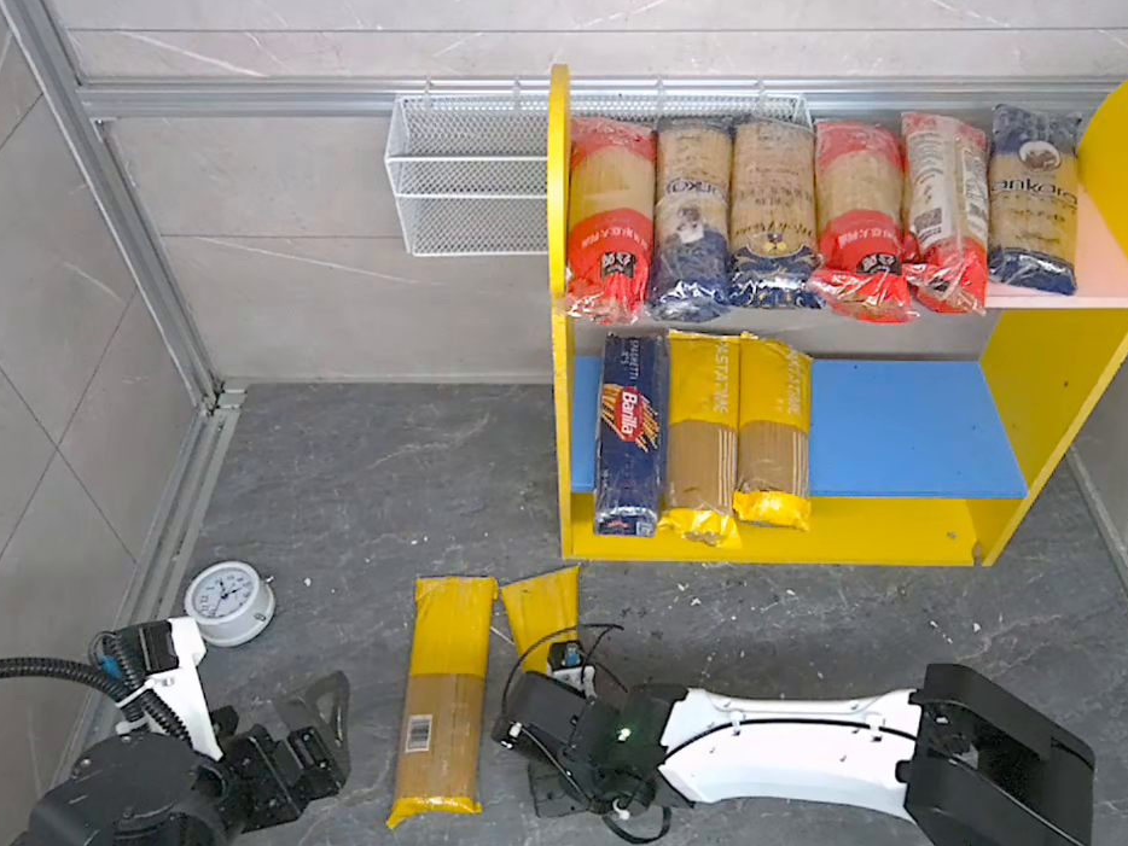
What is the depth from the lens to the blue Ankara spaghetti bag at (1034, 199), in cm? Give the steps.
Real span ≈ 7.9 cm
Edge pixels: (989, 199), (1080, 199)
Span in the image = 1080 - 989 = 91 px
Focal length ≈ 880 px
Distance from the camera = focal length · real span / span in the image = 880 · 7.9 / 91 = 76.4 cm
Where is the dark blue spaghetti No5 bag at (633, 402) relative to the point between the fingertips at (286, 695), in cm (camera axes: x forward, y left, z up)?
32.9, -26.6, 23.1
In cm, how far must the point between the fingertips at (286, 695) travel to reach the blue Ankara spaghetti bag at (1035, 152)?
80.3
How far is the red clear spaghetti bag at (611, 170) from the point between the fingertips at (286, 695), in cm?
51.7
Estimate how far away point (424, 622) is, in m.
0.972
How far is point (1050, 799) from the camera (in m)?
0.491
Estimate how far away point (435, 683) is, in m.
0.934
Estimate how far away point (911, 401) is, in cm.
101.6
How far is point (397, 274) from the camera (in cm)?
113.5
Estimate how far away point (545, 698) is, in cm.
67.3
